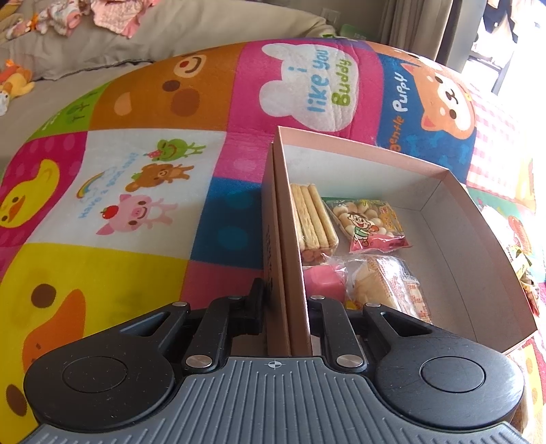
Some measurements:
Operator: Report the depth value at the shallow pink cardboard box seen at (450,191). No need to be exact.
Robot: 0.22 metres.
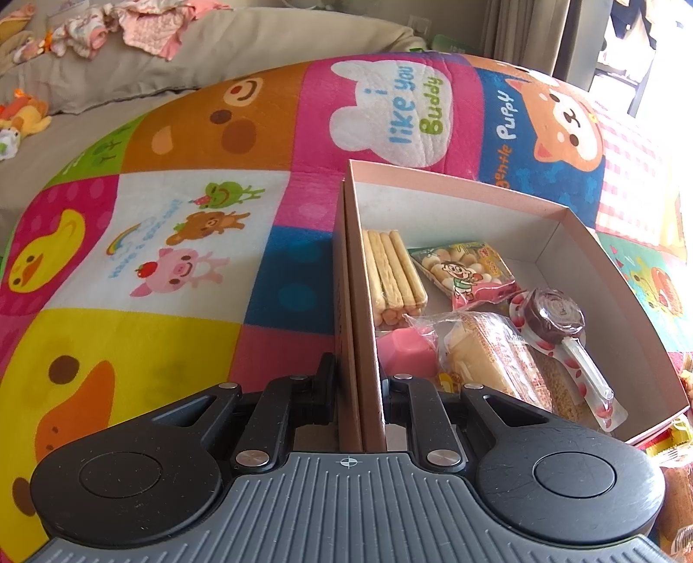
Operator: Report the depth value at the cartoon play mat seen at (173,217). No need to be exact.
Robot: 0.27 metres.
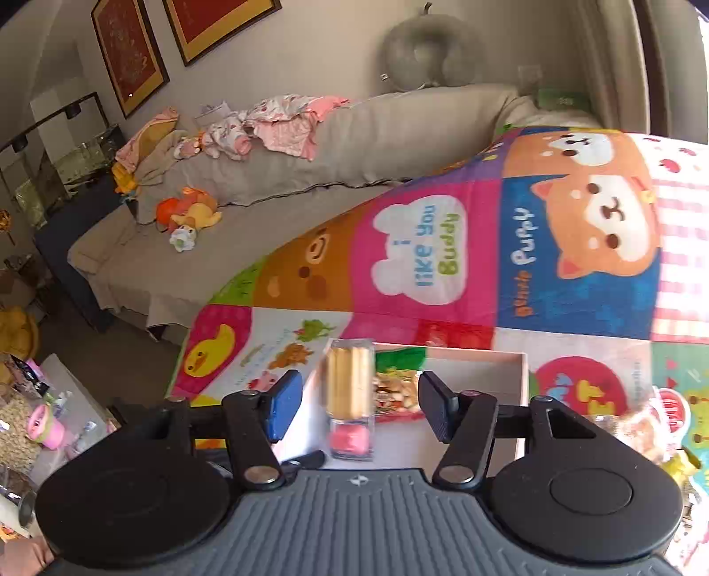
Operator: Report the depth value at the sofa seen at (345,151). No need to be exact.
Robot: 1.03 metres.
